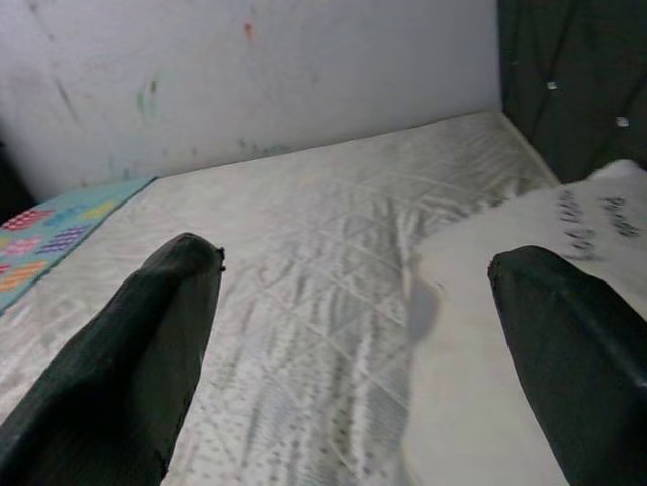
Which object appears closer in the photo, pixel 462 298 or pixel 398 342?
pixel 462 298

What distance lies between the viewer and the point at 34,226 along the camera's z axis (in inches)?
56.33

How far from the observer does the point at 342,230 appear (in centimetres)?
87.4

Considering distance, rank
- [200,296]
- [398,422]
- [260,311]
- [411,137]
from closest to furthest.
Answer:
[200,296] → [398,422] → [260,311] → [411,137]

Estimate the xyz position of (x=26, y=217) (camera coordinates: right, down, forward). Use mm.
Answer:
(-1098, -90, 1545)

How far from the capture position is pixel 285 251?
33.71 inches

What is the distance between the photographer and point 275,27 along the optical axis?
122.1 centimetres

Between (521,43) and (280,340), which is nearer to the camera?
(280,340)

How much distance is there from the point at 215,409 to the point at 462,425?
0.360m

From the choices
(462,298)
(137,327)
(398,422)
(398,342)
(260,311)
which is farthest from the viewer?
(260,311)

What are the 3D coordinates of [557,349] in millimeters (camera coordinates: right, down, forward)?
(44, 20, 77)

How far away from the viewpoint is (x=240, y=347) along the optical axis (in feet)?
2.131

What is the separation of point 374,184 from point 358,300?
0.413 meters

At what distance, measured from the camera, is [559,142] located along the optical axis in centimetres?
77.5

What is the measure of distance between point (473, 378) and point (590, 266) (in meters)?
0.144

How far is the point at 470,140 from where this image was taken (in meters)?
1.072

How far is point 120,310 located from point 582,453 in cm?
8.2

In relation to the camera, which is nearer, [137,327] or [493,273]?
[137,327]

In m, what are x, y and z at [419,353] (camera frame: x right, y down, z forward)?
(0.095, 0.110, 0.406)

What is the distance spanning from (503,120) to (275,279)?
0.775 meters

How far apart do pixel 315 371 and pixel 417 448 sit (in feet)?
0.806

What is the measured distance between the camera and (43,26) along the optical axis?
52.99 inches

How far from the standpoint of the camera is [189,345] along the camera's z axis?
83 mm
